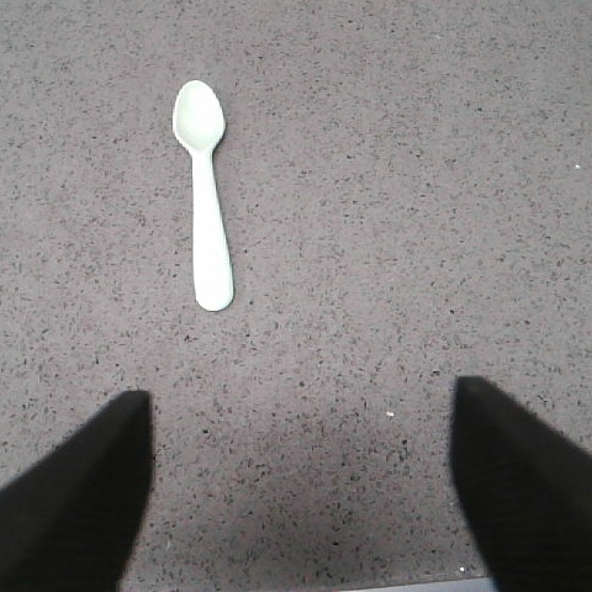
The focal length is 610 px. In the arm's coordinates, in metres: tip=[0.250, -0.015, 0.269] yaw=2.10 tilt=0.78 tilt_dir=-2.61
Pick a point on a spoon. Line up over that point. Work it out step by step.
Spoon: at (204, 199)
Where the gripper would land: (287, 488)
Gap right in the image ≈ -0.053 m
Gap up in the image ≈ 0.162 m
Image right, in the arm's axes = (cos(yaw), sin(yaw)) = (cos(2.10), sin(2.10)) = (-0.505, 0.863)
Image up, in the arm's axes = (-sin(yaw), cos(yaw)) = (-0.863, -0.505)
Move = gap right × image right + gap up × image up = -0.053 × (-0.505, 0.863) + 0.162 × (-0.863, -0.505) = (-0.113, -0.128) m
Target = tip + move = (0.250, -0.015) + (-0.113, -0.128) = (0.137, -0.143) m
Length of the move = √((-0.113)² + (-0.128)²) = 0.171 m
Already lined up (within 0.02 m)? 0.171 ≥ 0.02, so no
